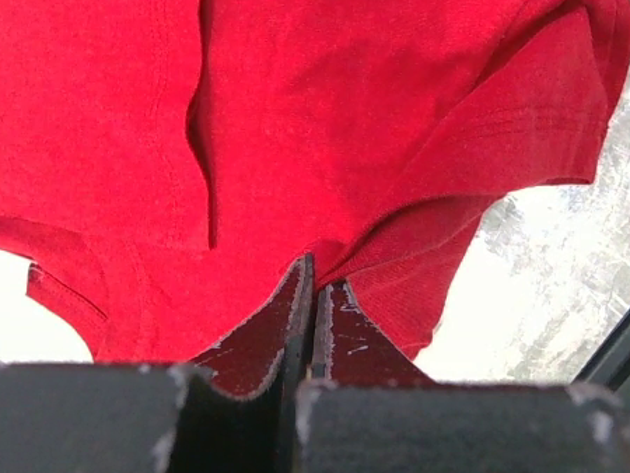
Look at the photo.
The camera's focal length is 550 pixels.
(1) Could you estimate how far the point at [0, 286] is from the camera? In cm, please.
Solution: 33.2 cm.
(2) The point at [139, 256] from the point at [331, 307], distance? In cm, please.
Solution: 21.5 cm.
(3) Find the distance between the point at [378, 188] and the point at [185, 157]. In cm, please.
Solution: 9.5 cm.
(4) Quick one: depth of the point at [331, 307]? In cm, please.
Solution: 10.8 cm.
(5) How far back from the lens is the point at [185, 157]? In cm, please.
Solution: 26.9 cm.
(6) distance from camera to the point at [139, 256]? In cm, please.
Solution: 29.9 cm.
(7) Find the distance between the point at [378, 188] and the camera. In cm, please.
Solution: 25.5 cm.
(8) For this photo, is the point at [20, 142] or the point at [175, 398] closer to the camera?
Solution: The point at [175, 398].
